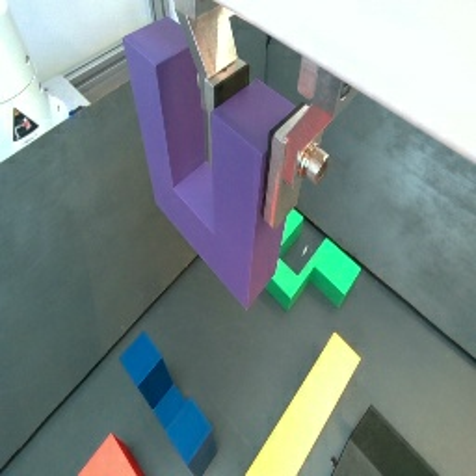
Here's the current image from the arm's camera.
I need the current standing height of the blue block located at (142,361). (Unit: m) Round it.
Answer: 0.10 m
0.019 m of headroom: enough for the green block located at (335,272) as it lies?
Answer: no
